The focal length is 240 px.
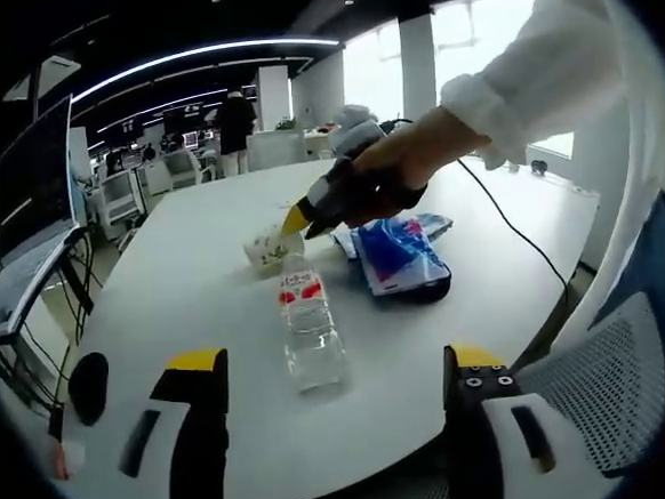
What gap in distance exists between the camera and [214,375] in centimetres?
8.1

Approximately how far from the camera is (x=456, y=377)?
0.077 m

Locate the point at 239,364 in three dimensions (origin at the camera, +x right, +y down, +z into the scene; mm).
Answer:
(-97, 121, 218)

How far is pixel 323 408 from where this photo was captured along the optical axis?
0.583ft

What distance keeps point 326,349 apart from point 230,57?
18.873 feet

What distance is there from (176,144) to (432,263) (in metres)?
2.939

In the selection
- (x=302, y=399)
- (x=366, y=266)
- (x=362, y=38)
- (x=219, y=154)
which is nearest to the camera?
(x=302, y=399)

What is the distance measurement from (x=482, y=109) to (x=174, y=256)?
0.552 m

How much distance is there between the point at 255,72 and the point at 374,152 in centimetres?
651.3

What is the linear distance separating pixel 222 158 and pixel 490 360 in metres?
3.007

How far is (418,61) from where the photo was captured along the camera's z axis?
2.280 meters

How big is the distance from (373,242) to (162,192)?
5615 mm

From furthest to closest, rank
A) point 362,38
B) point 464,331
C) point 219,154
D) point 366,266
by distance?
point 362,38 > point 219,154 > point 366,266 > point 464,331

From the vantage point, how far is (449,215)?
1.676ft

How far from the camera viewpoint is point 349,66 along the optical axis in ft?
11.945

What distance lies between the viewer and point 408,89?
265.5 cm

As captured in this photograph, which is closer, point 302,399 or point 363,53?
point 302,399

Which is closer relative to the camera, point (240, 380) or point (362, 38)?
point (240, 380)

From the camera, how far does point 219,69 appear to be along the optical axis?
392.2 cm

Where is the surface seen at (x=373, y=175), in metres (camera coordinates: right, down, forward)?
(0.046, -0.084, 0.261)

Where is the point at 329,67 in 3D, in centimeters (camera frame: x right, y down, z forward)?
(-7.9, -393.0, 415.1)

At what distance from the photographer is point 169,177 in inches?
92.93
